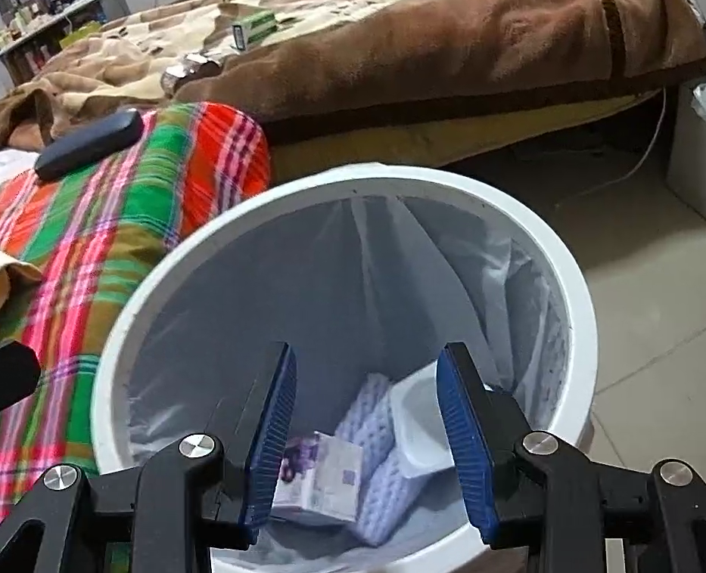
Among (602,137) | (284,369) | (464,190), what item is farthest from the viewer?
(602,137)

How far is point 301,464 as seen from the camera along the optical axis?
26.6 cm

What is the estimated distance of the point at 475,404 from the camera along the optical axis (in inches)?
3.73

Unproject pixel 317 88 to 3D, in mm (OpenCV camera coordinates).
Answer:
(-53, -285, 632)

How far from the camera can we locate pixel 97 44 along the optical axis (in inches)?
49.39

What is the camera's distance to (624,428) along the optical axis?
59.7 centimetres

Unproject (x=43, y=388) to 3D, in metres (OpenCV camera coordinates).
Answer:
(-0.180, 0.064, 0.225)

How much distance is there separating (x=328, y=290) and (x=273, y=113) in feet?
1.410

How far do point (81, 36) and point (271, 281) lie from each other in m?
2.453

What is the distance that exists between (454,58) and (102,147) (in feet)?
1.669

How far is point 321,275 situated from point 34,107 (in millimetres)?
950

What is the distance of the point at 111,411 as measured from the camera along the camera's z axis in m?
0.200

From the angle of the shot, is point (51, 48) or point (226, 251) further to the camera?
point (51, 48)

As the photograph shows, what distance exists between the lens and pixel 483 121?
70.3cm

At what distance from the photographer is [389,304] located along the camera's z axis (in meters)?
0.316

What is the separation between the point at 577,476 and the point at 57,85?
1269 mm

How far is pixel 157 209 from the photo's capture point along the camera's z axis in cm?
34.8

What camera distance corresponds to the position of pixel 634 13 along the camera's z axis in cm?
60.1

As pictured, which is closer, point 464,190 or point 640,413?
point 464,190

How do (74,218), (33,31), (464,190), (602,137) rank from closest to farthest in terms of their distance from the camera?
(464,190) → (74,218) → (602,137) → (33,31)

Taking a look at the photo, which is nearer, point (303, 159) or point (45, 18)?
point (303, 159)

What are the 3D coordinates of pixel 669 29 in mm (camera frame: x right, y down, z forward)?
(572, -446, 599)

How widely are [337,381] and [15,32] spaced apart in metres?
2.763
